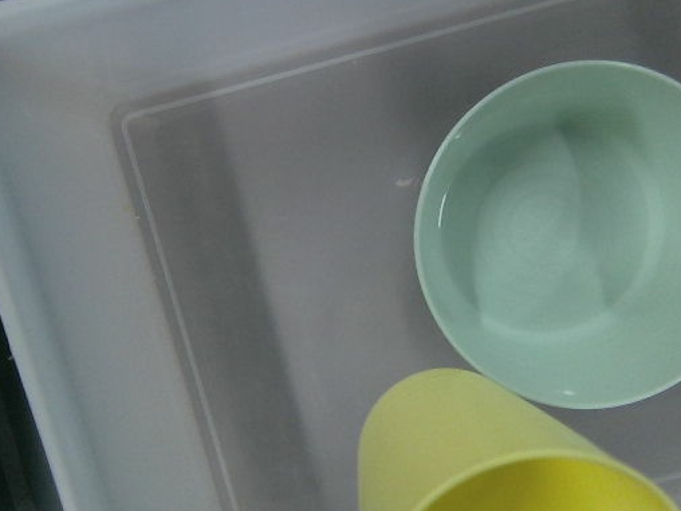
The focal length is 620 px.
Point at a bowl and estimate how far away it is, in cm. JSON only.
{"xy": [583, 215], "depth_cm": 25.9}
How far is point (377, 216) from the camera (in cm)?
25.8
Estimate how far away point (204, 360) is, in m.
0.262
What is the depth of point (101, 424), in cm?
18.8
